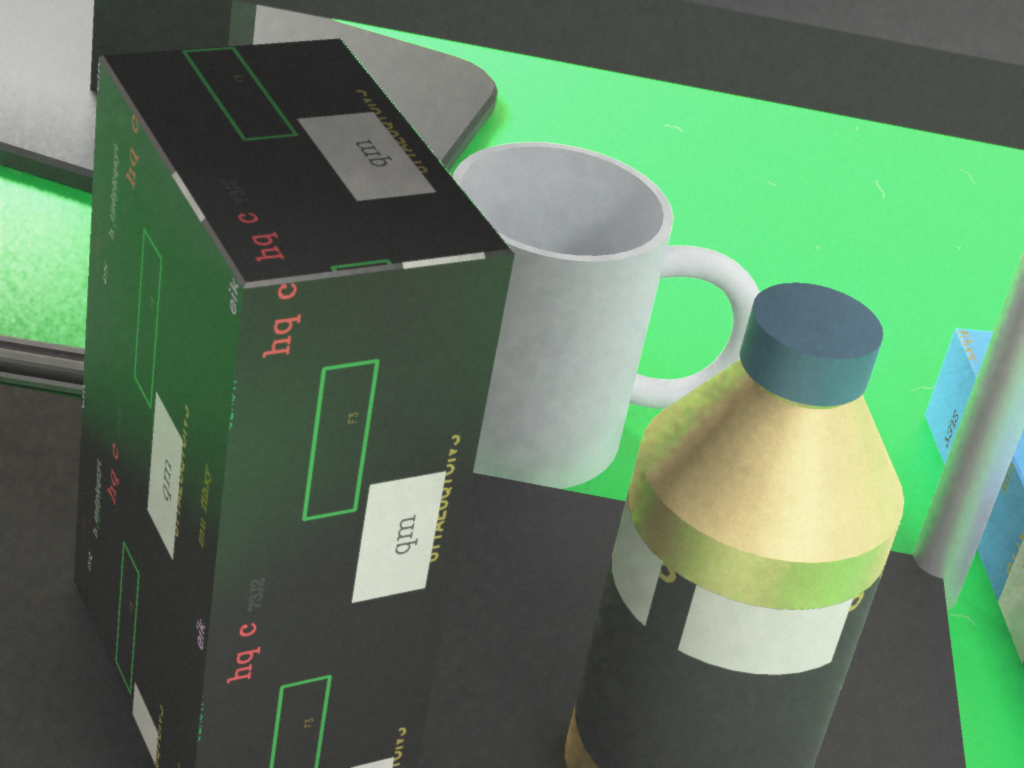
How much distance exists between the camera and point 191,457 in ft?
1.461

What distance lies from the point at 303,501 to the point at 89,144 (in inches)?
13.75

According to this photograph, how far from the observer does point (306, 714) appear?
484 millimetres

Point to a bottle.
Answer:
(745, 552)

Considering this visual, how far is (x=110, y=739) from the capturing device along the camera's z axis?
1.689ft

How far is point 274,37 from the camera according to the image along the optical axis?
2.772 feet

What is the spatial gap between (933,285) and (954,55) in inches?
19.88

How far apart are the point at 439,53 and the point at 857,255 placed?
0.198 m

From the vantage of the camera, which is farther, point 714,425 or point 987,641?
point 987,641

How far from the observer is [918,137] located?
0.888 m

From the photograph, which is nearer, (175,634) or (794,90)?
(794,90)

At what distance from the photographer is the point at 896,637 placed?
0.596m

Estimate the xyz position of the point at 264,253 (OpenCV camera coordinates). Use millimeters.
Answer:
(-50, -26, 409)

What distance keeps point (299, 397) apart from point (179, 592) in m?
0.072

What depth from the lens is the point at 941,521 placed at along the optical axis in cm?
61.2

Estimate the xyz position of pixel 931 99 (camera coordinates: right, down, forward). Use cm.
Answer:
(6.1, -4.2, 29.7)

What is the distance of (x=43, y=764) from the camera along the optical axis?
19.87 inches

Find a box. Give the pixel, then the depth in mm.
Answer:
(276,404), 421 mm

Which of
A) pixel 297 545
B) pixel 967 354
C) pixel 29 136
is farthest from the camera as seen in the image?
pixel 29 136
